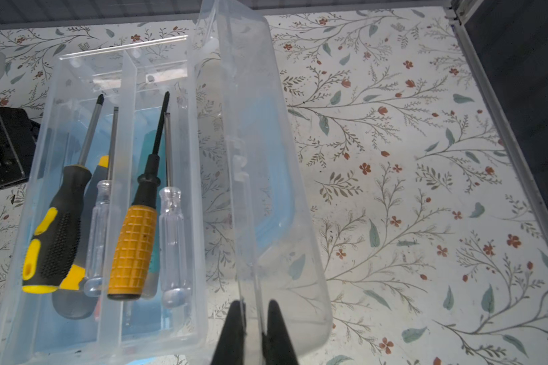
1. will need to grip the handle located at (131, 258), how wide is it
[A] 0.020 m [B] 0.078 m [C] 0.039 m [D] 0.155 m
A
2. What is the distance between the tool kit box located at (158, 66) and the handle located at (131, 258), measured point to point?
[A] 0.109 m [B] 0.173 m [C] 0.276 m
B
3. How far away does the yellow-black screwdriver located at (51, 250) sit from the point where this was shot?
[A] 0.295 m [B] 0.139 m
B
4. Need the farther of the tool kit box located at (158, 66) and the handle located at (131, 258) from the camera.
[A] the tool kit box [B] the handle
A
